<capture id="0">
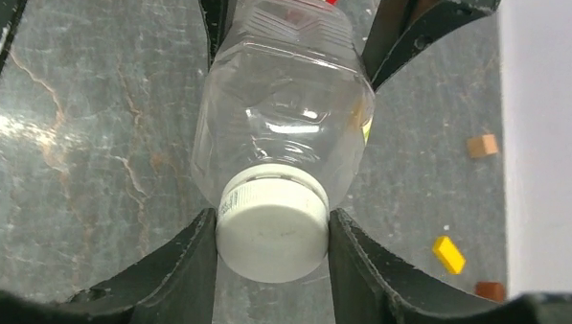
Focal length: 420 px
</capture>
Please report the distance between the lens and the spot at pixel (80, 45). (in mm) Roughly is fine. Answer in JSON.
{"value_mm": 365}
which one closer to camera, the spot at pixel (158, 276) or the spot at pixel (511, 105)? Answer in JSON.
{"value": "spot at pixel (158, 276)"}
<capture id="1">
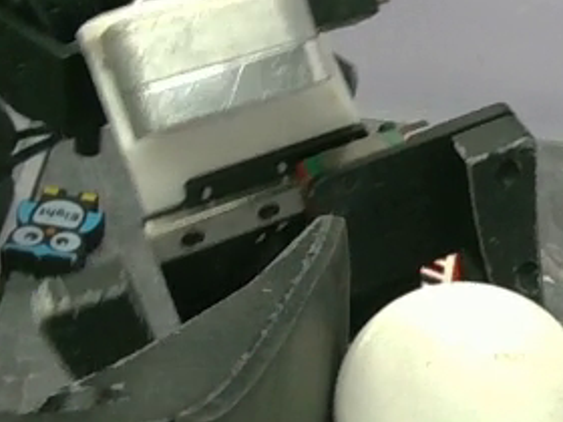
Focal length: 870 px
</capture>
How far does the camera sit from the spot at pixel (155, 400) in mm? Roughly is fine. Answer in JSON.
{"value_mm": 79}
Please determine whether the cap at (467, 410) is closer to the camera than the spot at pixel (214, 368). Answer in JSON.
{"value": false}
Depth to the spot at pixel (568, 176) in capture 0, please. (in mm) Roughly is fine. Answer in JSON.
{"value_mm": 639}
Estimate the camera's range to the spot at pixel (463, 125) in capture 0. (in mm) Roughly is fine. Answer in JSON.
{"value_mm": 658}
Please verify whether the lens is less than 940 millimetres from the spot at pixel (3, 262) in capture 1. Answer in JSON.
{"value": true}
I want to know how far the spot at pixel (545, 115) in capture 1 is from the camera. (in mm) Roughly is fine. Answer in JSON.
{"value_mm": 880}
